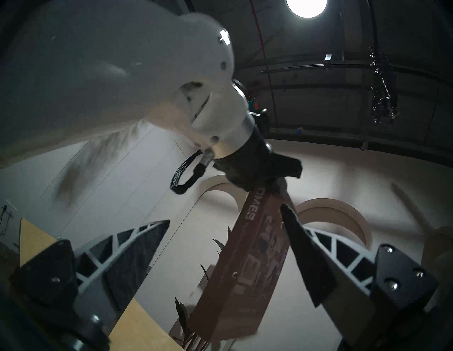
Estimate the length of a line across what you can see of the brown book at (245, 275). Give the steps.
Real span ~ 25.9 cm
Opposite edges: (215, 341), (285, 191)
Span in the image = sqrt((285 - 215)**2 + (341 - 191)**2) = 166 px
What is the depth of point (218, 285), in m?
0.234
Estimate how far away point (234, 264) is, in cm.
24.3
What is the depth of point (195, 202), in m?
2.483
